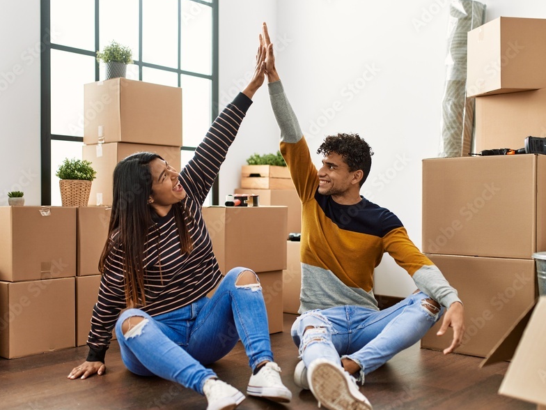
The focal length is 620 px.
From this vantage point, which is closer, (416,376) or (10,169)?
(416,376)

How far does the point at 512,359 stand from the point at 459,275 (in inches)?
77.3

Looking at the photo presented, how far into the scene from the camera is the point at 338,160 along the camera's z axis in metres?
2.29

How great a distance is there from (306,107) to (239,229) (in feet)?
5.35

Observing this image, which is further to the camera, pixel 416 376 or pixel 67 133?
pixel 67 133

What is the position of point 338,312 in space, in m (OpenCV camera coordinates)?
(0.23, 0.38, 2.19)

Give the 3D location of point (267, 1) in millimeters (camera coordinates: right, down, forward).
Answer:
(-37, -1470, 4475)

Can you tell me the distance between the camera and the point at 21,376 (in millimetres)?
2223

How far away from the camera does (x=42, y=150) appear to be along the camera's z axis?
128 inches

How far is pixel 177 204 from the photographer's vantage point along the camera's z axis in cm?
213

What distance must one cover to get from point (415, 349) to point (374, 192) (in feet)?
4.78

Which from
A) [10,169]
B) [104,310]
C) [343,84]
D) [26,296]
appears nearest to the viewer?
[104,310]

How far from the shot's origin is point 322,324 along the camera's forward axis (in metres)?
2.07

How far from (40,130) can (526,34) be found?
93.9 inches

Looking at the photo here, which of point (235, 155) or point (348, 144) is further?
point (235, 155)

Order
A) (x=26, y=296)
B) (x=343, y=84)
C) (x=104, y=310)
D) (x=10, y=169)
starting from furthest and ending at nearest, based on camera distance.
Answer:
(x=343, y=84)
(x=10, y=169)
(x=26, y=296)
(x=104, y=310)

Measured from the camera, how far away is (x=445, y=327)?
70.2 inches

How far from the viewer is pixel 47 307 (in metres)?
2.62

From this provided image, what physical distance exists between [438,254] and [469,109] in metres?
1.06

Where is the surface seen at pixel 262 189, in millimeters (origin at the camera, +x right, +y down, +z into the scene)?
(-71, -103, 4073)

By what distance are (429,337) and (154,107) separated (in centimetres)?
171

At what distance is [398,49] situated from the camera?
3782mm

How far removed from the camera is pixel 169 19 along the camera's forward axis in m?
4.03
